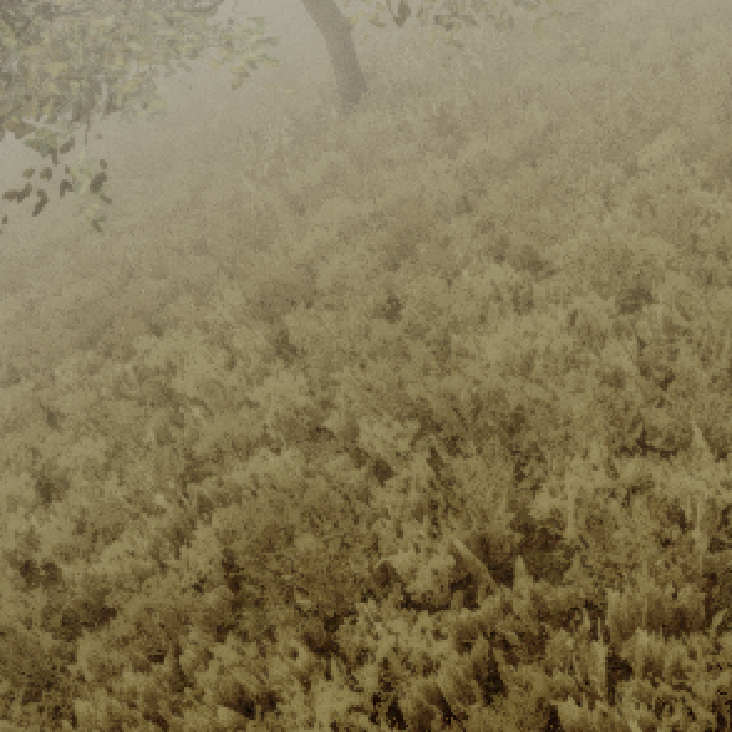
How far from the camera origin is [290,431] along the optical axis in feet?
21.7

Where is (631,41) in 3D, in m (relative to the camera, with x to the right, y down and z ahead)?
(3.70, -4.58, 11.40)

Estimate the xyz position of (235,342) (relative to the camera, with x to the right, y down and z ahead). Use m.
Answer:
(-1.31, -0.24, 7.80)

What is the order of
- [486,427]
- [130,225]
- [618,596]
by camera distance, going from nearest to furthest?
[618,596] < [486,427] < [130,225]

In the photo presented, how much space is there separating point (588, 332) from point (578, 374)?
1004 millimetres

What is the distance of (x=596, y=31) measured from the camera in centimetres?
1142

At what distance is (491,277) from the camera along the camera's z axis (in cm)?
692

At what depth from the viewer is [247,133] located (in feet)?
43.0

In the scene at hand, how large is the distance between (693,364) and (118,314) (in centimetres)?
700

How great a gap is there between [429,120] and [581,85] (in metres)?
1.91

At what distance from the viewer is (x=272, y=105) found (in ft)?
48.9

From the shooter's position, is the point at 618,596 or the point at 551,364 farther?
the point at 551,364

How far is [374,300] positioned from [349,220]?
1671mm

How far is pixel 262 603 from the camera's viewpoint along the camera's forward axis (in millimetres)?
5279

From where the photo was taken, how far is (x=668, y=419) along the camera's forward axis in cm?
489

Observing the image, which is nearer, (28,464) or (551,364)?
(551,364)

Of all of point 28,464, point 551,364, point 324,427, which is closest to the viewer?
point 551,364

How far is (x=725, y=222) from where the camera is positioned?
241 inches

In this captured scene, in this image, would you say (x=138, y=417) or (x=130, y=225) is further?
(x=130, y=225)

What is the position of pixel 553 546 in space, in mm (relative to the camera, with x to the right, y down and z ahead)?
(1120, 1085, 4882)

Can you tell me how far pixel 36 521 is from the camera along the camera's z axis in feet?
20.8

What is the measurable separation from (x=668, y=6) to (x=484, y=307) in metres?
6.33

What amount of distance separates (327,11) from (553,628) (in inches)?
422
